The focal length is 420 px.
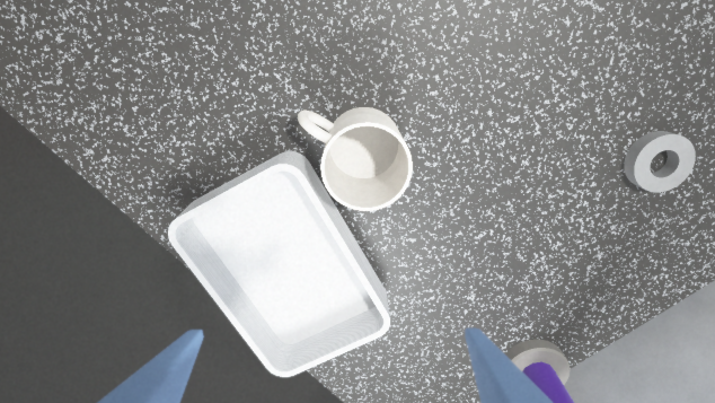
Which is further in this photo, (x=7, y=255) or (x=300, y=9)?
(x=7, y=255)

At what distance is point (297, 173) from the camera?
0.43 m

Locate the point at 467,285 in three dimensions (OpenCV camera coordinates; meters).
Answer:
(0.142, 0.108, 0.547)

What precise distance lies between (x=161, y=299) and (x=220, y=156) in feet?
4.55

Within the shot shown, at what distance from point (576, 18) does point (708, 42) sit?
0.15 m

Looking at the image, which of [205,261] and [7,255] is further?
[7,255]

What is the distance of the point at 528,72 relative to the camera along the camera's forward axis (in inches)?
17.95

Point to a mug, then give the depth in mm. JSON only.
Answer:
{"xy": [361, 157], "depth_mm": 482}

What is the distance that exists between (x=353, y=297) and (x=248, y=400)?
1552mm

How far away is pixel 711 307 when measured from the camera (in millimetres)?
585

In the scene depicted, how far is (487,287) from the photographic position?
0.55 metres

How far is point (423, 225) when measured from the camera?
1.696 feet

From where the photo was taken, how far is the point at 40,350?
1729 millimetres

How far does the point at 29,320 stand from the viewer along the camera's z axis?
1677 millimetres

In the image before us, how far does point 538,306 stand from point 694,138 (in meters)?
0.27

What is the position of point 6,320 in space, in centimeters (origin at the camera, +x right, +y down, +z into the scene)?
(-139.2, 47.0, 167.6)

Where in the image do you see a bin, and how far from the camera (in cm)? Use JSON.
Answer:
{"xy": [283, 265], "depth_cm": 53.1}

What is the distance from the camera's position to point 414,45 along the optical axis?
1.460 ft

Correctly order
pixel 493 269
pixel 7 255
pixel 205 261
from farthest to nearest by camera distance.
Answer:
pixel 7 255 → pixel 493 269 → pixel 205 261
